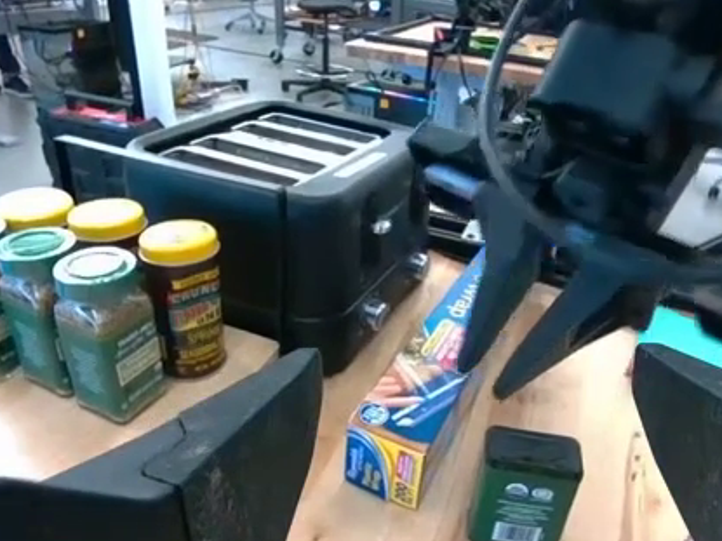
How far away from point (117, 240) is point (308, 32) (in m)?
5.088

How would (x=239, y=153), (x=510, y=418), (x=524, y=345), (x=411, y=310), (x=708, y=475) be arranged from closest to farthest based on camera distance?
(x=708, y=475) < (x=524, y=345) < (x=510, y=418) < (x=239, y=153) < (x=411, y=310)

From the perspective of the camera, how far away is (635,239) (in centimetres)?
21.8

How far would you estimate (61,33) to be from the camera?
11.841ft

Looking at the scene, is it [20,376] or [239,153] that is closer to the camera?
[20,376]

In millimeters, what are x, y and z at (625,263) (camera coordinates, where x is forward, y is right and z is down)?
(203, 100, -3)

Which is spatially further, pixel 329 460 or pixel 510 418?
pixel 510 418

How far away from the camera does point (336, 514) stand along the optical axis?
0.386 metres

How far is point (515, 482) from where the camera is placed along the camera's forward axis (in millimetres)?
327

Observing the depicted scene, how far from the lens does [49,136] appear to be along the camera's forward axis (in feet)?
8.764

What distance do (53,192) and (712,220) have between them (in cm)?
334.8

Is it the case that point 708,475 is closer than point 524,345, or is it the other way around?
point 708,475

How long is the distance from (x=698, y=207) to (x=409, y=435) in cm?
338.9

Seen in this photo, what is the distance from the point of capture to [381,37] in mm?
2261

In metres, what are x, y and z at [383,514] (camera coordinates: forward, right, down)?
(0.386, 0.016, 0.167)

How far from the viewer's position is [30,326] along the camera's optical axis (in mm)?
381

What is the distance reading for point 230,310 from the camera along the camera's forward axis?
48.7 centimetres

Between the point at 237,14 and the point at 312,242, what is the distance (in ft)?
17.956

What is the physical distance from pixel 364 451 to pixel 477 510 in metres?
0.084

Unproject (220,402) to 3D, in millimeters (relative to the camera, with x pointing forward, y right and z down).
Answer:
(82, -20, 19)

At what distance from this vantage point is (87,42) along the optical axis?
11.921 feet

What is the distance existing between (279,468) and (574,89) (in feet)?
0.556

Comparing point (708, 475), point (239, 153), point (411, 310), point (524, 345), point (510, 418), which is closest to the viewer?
point (708, 475)
